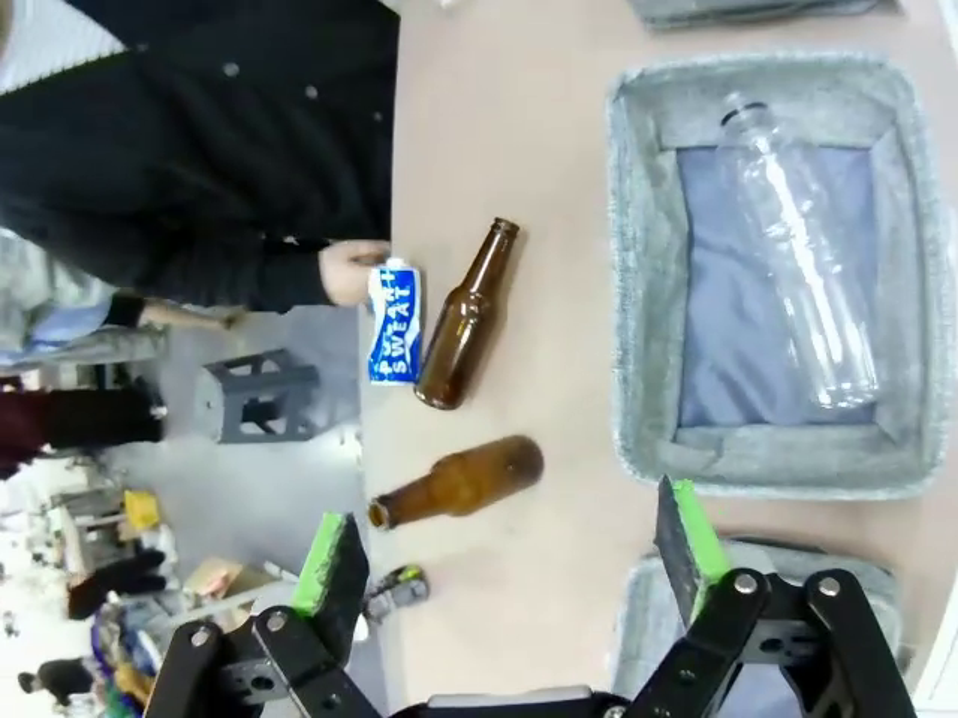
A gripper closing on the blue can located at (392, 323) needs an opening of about 5.1 centimeters.
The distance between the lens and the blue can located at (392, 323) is 56.7 centimeters.
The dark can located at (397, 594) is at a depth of 58.1 centimeters.
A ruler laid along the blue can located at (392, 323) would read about 13.2 centimeters.
